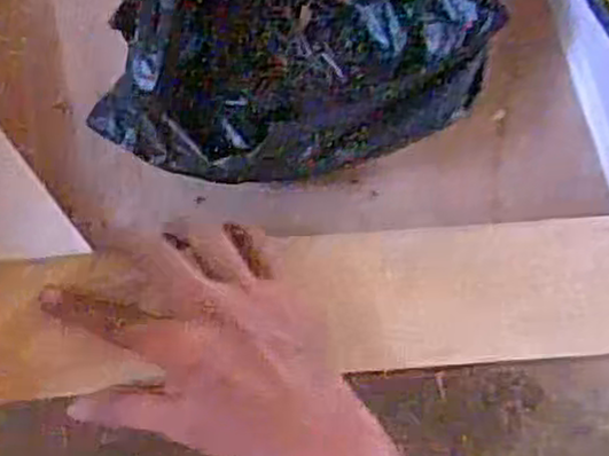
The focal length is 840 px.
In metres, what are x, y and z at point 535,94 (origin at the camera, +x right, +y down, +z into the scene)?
(0.136, -0.081, 0.574)

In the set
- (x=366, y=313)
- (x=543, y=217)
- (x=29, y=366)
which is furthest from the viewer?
(x=543, y=217)

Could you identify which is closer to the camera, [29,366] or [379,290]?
[29,366]

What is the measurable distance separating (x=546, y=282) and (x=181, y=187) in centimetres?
21.9

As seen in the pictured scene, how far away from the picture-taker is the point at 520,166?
1.832ft

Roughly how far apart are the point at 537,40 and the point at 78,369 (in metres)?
0.353

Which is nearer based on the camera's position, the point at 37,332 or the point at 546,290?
the point at 37,332

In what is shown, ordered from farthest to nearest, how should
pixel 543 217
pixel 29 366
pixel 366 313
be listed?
pixel 543 217
pixel 366 313
pixel 29 366

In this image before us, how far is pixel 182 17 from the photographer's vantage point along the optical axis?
18.70 inches

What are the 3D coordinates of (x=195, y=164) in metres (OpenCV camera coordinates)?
(-0.063, -0.036, 0.484)

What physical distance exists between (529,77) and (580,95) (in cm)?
3.2

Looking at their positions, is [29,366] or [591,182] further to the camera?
[591,182]

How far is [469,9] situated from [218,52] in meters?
0.144

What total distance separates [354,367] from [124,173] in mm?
175

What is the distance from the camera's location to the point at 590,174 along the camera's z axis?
56.0 cm

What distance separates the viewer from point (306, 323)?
0.466 meters

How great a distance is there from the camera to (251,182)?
19.76 inches

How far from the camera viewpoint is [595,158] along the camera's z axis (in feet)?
1.858

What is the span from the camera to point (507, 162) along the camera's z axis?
1.832 feet

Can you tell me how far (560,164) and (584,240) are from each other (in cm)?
4.9

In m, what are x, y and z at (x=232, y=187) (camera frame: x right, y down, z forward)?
(-0.043, -0.024, 0.500)

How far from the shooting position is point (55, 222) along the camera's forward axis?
1.557ft

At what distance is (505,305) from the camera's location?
0.525 metres
